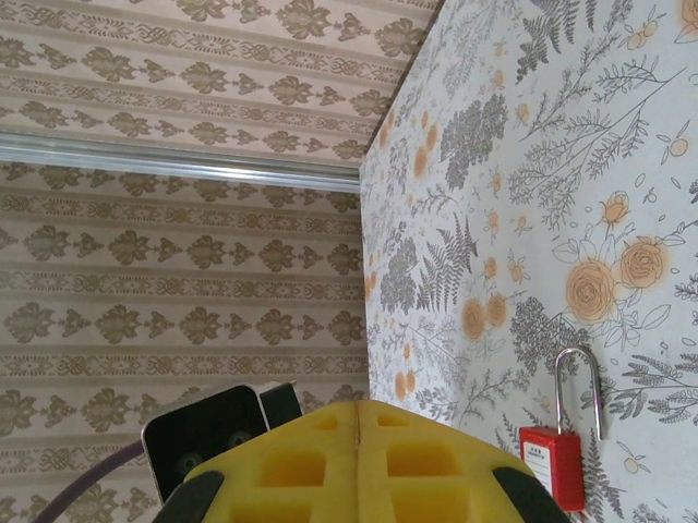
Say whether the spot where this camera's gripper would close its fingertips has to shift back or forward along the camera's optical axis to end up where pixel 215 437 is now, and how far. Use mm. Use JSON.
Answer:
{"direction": "forward", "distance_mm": 68}

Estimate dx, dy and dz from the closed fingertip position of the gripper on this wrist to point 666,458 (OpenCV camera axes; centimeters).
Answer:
(16.4, 6.8, 12.8)

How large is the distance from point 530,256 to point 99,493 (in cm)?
71.1

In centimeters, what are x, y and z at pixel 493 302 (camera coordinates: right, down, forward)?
(12.7, 3.7, 38.2)

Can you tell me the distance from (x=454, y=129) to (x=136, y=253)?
23.97 inches

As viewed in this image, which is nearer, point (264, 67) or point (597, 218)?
point (597, 218)

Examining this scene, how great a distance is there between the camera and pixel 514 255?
0.36 meters

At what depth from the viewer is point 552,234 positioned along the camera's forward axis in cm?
31.3

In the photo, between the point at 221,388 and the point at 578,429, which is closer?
the point at 221,388

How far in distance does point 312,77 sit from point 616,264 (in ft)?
1.81

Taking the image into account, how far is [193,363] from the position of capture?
74.3cm

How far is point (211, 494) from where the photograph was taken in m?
0.06

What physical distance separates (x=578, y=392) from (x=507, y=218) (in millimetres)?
153

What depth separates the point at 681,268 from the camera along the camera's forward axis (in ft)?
0.72

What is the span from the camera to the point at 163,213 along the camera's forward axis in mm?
814

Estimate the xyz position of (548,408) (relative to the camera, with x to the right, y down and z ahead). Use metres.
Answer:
(0.143, 0.107, 0.308)

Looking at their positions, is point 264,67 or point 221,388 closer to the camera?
point 221,388

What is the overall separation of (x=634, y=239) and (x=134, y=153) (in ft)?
2.73

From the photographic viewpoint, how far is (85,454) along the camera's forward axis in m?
0.66

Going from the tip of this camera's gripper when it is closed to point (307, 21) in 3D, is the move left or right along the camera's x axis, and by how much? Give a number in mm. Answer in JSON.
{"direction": "left", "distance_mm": 62}

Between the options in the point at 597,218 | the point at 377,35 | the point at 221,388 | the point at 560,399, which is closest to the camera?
the point at 221,388

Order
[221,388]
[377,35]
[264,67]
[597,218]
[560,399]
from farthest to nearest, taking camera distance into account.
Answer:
1. [264,67]
2. [377,35]
3. [560,399]
4. [597,218]
5. [221,388]

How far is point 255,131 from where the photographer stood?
2.590 ft

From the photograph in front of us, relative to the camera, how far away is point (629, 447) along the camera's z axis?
9.54 inches

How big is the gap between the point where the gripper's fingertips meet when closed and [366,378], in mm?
740

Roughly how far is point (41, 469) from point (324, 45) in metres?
0.76

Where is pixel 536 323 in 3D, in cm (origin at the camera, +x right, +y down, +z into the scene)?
(14.1, 4.7, 32.5)
